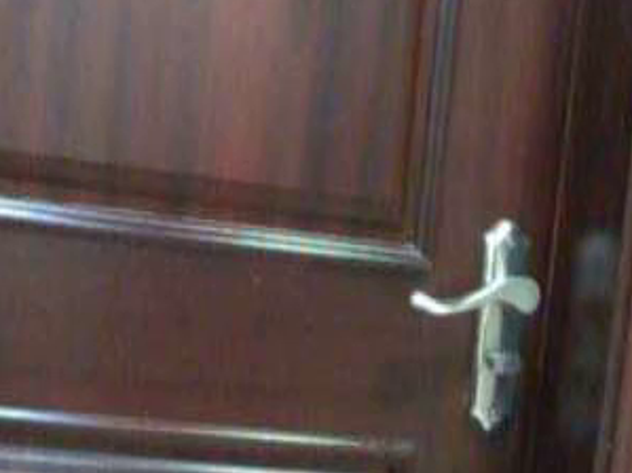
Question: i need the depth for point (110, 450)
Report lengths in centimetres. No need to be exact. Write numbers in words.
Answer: sixty-one centimetres

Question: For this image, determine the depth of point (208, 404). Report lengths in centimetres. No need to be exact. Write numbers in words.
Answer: sixty-three centimetres

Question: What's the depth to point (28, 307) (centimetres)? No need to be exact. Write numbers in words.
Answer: fifty-nine centimetres

